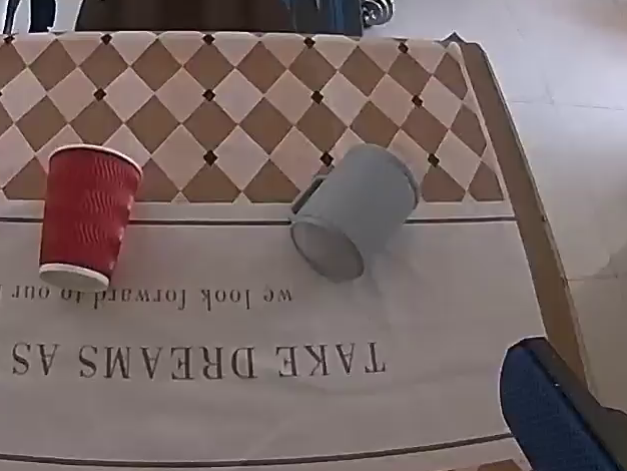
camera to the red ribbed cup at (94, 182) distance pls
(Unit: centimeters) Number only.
51.5
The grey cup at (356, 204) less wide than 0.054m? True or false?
false
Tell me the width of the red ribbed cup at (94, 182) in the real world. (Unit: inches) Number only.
2.9
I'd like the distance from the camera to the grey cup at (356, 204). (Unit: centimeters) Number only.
52.2
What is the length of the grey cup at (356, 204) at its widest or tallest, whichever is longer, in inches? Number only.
4.9
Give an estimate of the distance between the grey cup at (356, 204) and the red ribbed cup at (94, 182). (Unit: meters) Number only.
0.223
